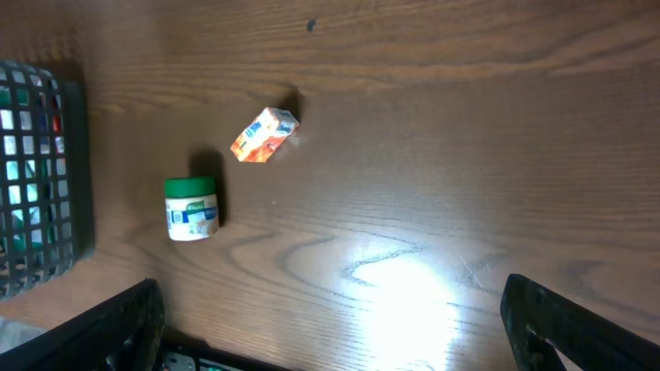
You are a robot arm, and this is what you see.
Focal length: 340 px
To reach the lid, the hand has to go left.
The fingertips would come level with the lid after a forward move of 328 mm.
